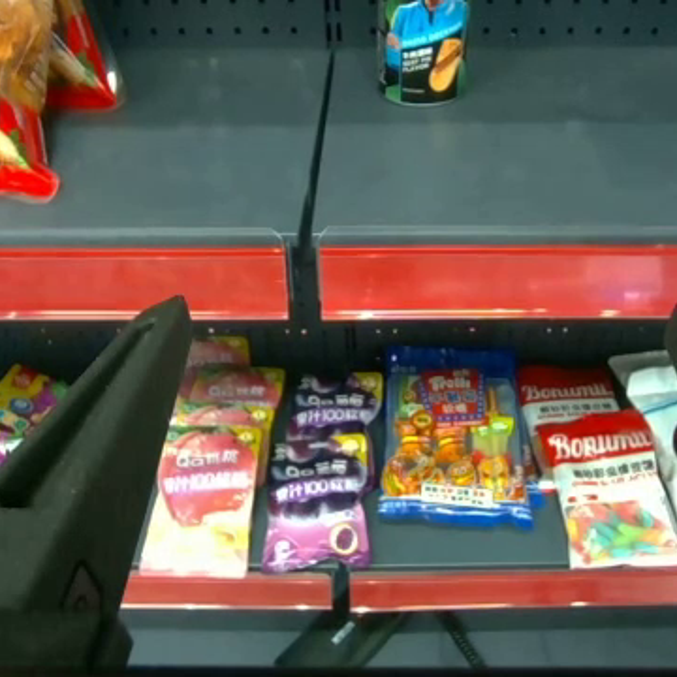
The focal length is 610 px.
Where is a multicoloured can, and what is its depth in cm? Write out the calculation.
Pixel: (414, 72)
Edge pixels: (378, 52), (465, 52)
Size in pixels = 465 − 378 = 87 px
Actual size ≈ 6.1 cm
Distance from the camera = focal length × actual size ÷ size in pixels = 610 × 6.1 ÷ 87 = 42.8 cm
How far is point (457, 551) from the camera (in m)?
0.612
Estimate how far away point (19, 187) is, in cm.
36.2
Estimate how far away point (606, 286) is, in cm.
33.0
